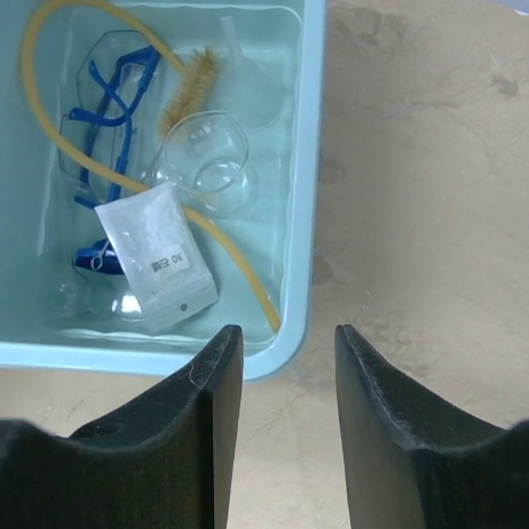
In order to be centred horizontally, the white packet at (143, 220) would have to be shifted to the right.
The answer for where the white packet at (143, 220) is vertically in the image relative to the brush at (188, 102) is down.
